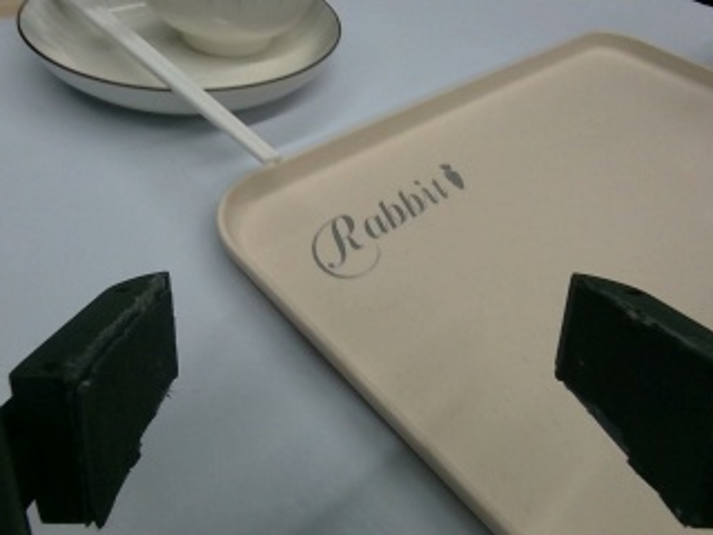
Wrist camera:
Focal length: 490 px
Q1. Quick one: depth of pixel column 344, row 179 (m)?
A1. roughly 0.245 metres

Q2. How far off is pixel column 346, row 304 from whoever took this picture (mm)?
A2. roughly 193 millimetres

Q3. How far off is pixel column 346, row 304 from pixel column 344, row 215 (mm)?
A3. roughly 52 millimetres

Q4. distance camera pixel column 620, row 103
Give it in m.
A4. roughly 0.342 metres

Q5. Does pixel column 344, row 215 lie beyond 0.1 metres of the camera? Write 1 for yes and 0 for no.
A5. 1

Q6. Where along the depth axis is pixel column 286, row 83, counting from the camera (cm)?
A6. roughly 25.2 centimetres

